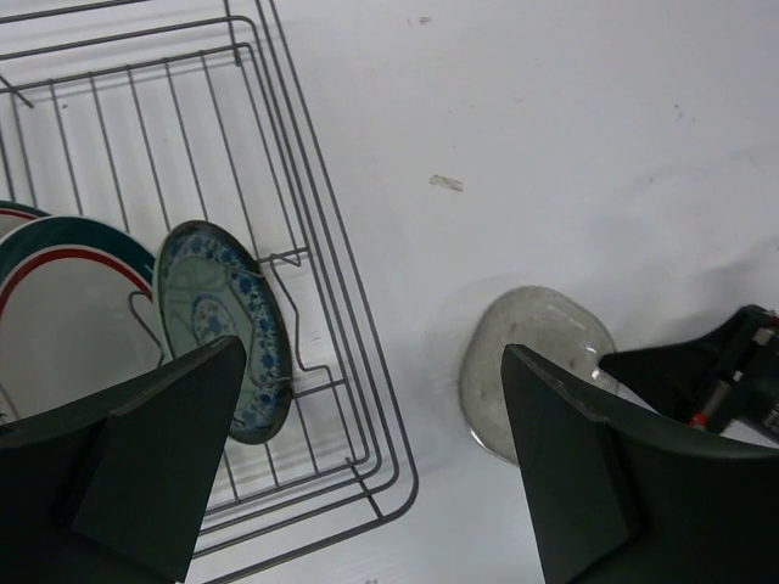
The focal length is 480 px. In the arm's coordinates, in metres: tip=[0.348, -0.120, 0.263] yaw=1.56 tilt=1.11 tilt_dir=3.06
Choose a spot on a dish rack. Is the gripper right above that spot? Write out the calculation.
Dish rack: pixel (354, 353)
Going straight down, the gripper lands at: (342, 382)
Gap right in the picture ≈ 0.010 m
Gap up in the picture ≈ 0.024 m
Picture right, in the arm's axes = (cos(yaw), sin(yaw)) = (cos(1.56), sin(1.56)) = (0.011, 1.000)
Picture up, in the arm's axes = (-sin(yaw), cos(yaw)) = (-1.000, 0.011)
Move = gap right * picture right + gap up * picture up = 0.010 * (0.011, 1.000) + 0.024 * (-1.000, 0.011) = (-0.024, 0.010) m
New position = tip + move = (0.348, -0.120) + (-0.024, 0.010) = (0.324, -0.110) m
Length of the move = sqrt((-0.024)^2 + 0.010^2) = 0.026 m
Lined up (within 0.02 m)? 0.026 >= 0.02, so no
